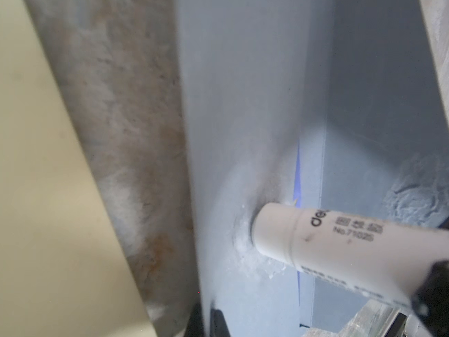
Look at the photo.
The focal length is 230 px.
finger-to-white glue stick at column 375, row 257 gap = 66 mm
